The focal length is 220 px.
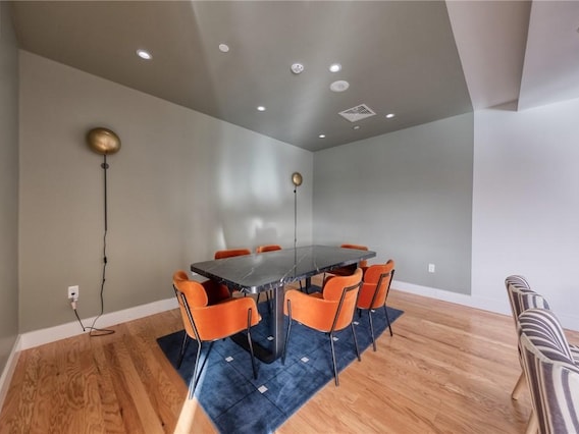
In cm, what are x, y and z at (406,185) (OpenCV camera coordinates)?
(194, -51, 359)

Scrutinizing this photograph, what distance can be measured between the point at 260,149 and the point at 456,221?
3.29 meters

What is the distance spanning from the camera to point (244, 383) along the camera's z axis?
161cm

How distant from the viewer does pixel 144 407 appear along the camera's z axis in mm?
1422

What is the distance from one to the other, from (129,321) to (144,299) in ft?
0.84

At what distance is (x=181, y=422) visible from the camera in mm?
1315

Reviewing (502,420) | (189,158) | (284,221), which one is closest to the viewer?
(502,420)

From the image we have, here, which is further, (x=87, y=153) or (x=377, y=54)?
(x=87, y=153)

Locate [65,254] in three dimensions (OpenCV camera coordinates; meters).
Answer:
(-2.21, 0.37, 2.22)

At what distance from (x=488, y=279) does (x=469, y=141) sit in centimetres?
190

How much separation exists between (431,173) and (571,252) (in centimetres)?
170

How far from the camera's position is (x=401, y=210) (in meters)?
3.65

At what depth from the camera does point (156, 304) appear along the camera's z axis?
2753 mm

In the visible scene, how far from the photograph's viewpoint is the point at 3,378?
1.53 m

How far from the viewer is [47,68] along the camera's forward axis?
212 cm

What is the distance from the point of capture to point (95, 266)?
2.37 metres

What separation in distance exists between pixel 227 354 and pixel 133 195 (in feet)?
6.74

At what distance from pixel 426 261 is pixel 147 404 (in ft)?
12.1

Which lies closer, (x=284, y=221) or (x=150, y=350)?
(x=150, y=350)

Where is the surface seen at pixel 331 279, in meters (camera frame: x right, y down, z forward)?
(0.31, 0.46, 1.60)

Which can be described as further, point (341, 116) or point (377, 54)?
point (341, 116)

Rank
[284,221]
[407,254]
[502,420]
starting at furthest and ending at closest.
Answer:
[284,221] → [407,254] → [502,420]

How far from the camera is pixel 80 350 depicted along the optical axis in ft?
6.55
